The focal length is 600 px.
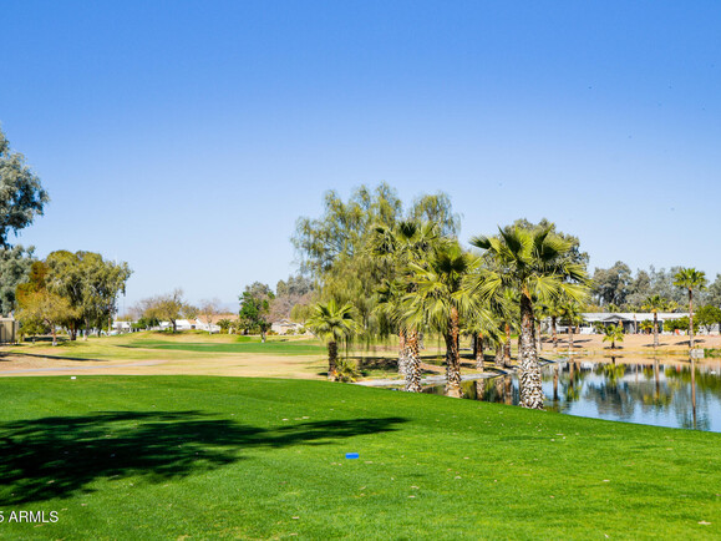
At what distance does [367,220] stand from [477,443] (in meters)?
30.0

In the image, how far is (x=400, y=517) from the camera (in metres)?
7.03

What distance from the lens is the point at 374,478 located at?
8927 millimetres

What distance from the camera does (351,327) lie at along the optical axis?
115 ft

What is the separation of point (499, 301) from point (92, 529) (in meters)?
17.9

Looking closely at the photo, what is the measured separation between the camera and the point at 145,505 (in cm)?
764

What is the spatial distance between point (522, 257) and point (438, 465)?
1261 centimetres

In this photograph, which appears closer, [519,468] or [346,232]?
[519,468]

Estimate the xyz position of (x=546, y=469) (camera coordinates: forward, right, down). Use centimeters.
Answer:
(937, 292, 312)

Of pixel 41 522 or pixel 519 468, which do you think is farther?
pixel 519 468

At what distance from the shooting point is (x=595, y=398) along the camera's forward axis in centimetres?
3377

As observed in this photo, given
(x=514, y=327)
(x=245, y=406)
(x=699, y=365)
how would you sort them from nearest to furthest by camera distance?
(x=245, y=406) < (x=514, y=327) < (x=699, y=365)

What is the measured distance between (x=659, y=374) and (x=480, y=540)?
4822 cm

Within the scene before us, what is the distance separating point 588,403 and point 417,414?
1832 centimetres

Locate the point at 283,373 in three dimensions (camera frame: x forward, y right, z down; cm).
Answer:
(3862, -494, 659)

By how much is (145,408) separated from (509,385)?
26.9 meters

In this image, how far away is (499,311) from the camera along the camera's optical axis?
77.7ft

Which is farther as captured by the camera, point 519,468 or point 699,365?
point 699,365

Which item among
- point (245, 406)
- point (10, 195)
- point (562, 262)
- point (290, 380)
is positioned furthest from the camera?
point (10, 195)

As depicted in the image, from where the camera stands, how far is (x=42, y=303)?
67.2 m

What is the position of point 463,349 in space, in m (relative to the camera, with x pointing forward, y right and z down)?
(71.62, 12.40, 9.48)

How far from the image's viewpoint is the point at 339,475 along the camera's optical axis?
9095 millimetres

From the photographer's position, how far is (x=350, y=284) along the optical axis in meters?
37.7
